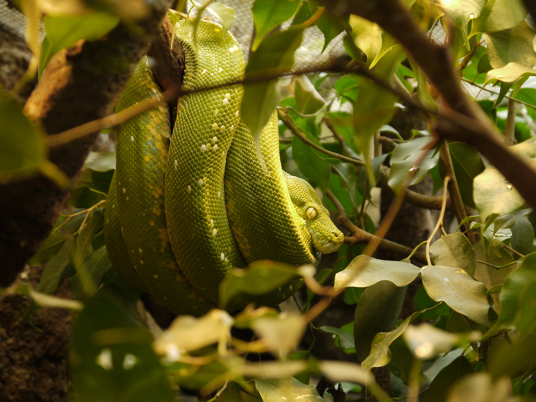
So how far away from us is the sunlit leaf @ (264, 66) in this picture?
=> ~0.283 meters
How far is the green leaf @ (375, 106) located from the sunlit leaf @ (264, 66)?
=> ~0.064 meters
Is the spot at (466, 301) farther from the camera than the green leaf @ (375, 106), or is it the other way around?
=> the spot at (466, 301)
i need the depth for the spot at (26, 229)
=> ~0.297 meters
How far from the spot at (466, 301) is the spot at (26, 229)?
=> ~0.271 meters
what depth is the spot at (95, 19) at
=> ~0.248 meters
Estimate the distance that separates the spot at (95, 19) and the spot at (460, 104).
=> ~0.178 meters
